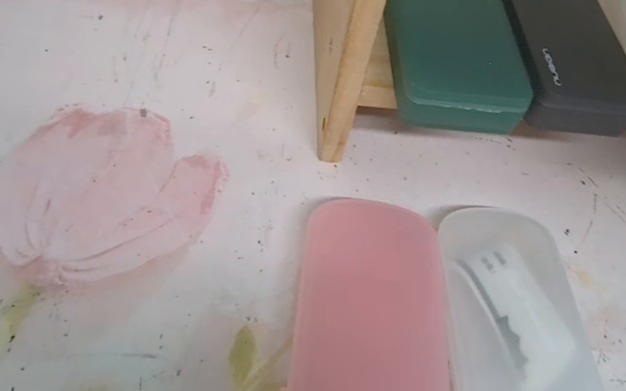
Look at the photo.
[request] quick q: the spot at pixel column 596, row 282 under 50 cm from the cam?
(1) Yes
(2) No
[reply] (1)
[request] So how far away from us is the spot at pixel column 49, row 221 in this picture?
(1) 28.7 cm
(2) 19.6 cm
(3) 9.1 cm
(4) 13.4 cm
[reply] (1)
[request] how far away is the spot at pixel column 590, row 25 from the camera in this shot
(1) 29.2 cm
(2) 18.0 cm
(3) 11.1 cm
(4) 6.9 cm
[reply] (1)
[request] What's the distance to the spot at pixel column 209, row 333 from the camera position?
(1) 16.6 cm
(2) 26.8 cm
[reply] (2)
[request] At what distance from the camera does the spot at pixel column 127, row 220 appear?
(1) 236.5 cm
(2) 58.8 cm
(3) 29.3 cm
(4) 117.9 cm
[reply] (3)
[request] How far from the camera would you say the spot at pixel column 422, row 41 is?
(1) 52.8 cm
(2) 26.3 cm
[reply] (2)
